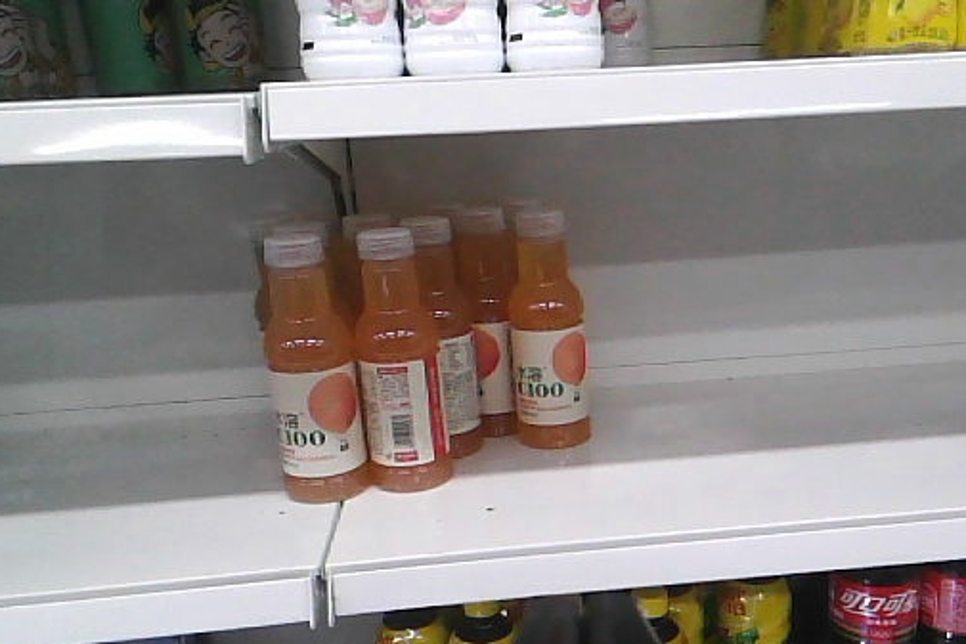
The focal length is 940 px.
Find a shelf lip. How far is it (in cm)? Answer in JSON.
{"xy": [404, 106], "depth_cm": 52.2}
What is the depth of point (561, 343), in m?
0.779
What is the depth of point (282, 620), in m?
0.623
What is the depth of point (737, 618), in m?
0.842
